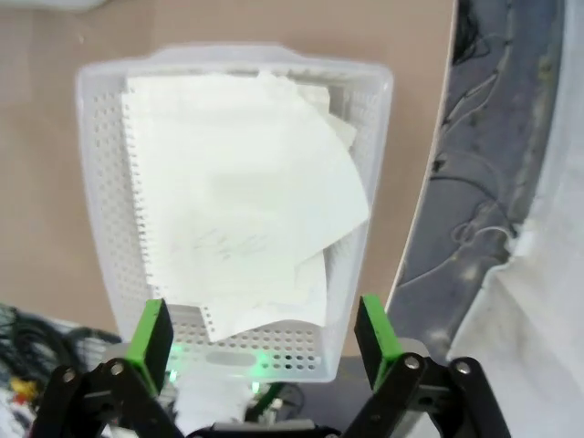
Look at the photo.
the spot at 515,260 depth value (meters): 1.230
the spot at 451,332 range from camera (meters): 1.576
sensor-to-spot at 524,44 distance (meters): 0.947
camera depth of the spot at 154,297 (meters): 0.341
